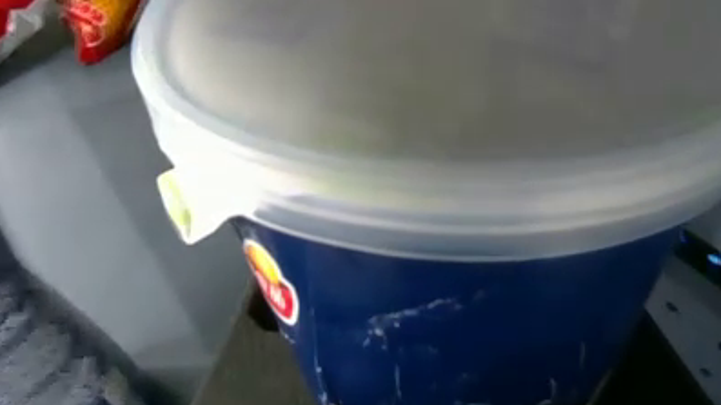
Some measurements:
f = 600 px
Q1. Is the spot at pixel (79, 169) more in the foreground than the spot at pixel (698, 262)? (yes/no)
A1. No.

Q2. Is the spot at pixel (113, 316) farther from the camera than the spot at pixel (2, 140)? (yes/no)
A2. No.

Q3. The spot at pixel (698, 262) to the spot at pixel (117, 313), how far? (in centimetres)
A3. 29.3

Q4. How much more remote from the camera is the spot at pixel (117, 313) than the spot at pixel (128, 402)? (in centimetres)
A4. 8.8

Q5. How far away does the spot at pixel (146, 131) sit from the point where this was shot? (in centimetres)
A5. 42.6

